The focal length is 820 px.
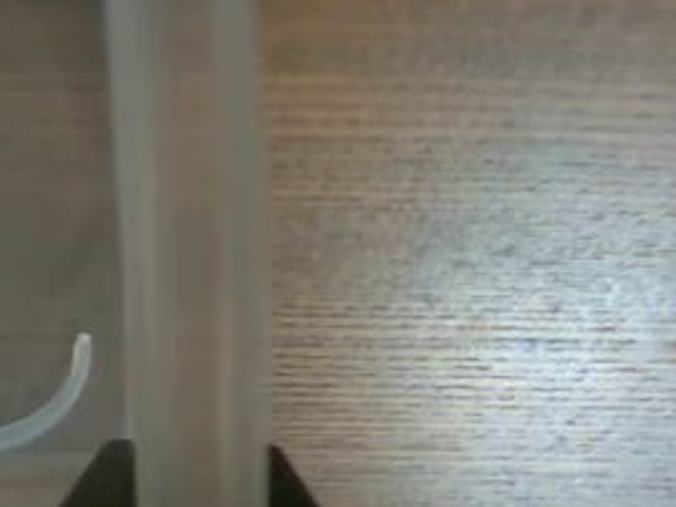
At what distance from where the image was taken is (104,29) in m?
0.131

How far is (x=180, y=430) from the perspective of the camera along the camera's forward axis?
17.8cm

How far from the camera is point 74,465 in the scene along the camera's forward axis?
0.176m

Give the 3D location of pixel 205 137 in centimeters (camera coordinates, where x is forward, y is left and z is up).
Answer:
(14.7, 2.4, 2.1)

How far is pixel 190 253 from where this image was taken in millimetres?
159

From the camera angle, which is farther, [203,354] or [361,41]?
[203,354]

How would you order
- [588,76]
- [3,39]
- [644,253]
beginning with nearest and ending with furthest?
[3,39] < [588,76] < [644,253]

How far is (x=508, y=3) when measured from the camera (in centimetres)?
14.2

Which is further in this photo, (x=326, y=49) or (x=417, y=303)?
(x=417, y=303)

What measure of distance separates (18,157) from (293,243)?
5.4 cm

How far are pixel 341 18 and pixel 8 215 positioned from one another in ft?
0.230

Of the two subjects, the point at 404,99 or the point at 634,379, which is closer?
the point at 404,99

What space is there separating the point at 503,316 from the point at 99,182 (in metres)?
0.084

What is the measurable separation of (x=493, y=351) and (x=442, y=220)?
0.108 ft

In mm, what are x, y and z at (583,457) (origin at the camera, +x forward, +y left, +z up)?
(195, -52, -44)

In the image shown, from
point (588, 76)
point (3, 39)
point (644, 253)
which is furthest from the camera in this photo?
point (644, 253)

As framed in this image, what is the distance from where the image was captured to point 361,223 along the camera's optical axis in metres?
0.157

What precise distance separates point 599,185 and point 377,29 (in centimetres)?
5.3

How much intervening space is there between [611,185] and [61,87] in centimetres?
10.2

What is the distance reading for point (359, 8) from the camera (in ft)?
0.451

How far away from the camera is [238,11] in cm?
13.6

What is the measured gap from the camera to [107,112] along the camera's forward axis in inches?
5.48

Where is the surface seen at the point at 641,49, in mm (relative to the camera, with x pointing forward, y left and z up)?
(149, -51, 35)
